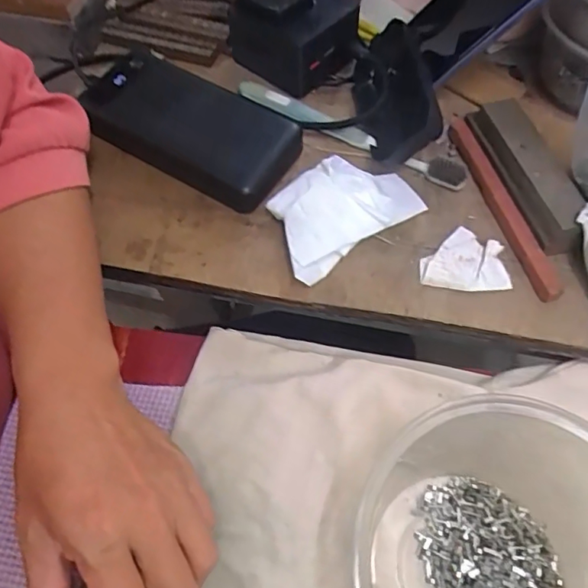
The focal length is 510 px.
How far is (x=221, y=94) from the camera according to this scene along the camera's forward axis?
0.367 m

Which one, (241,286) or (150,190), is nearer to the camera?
(241,286)

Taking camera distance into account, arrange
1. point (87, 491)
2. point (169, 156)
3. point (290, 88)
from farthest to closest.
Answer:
point (290, 88), point (169, 156), point (87, 491)

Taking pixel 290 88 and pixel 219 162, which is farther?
pixel 290 88

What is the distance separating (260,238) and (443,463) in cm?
17.6

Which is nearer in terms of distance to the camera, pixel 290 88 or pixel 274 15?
pixel 274 15

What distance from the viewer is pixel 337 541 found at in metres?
0.269

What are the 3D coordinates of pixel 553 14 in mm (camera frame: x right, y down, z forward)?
(167, -181, 329)

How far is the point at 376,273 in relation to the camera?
321mm

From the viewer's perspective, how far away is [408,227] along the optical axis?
0.335 m

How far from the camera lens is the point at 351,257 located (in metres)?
0.327

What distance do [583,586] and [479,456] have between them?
81mm

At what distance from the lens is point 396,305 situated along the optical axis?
308 millimetres

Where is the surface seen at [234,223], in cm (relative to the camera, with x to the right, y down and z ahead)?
(-3.9, -4.7, 34.0)

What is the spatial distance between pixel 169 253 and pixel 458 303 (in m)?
0.184

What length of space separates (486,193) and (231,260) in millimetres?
176

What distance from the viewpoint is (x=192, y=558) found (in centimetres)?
23.3

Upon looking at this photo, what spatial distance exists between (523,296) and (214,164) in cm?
21.4

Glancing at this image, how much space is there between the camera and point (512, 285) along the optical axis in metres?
0.317

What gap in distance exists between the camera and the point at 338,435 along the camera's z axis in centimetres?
29.5

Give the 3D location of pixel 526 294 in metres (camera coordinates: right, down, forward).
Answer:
(0.144, 0.000, 0.316)

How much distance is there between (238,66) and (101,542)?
358 millimetres

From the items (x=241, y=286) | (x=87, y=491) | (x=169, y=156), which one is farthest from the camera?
(x=169, y=156)
